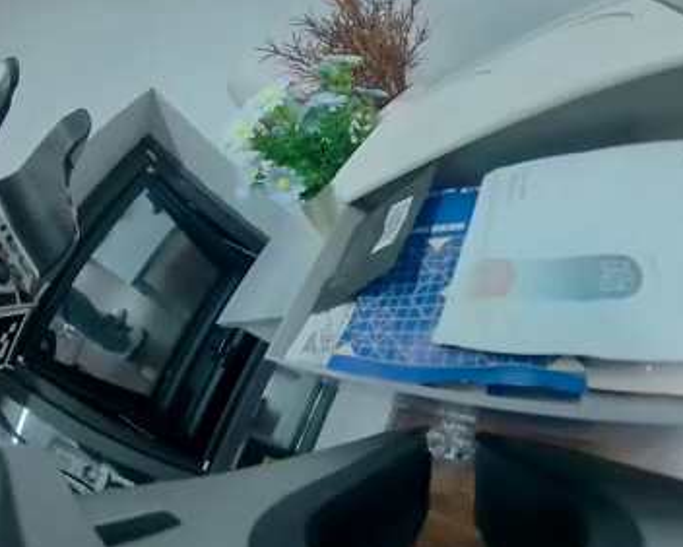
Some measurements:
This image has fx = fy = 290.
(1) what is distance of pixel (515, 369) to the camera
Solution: Close to 7.5 cm.
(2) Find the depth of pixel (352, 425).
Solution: 114.4 cm from the camera.
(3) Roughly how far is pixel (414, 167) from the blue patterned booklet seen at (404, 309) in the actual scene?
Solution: I get 8.8 cm.
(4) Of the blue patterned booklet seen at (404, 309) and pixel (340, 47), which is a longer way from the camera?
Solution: Pixel (340, 47), by depth.
